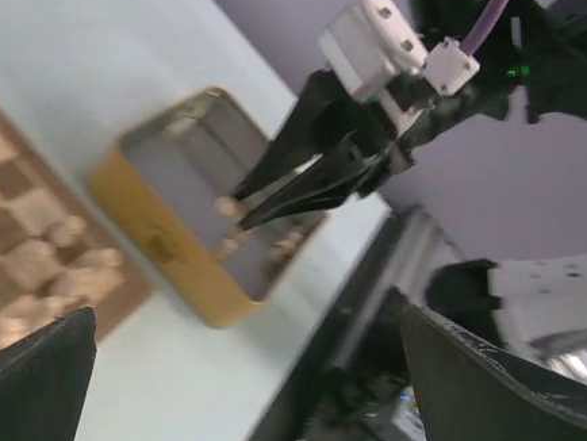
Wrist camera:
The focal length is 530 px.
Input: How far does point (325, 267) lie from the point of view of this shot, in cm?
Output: 60.0 cm
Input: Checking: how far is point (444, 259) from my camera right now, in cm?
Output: 79.3 cm
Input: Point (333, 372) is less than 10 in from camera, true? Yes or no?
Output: No
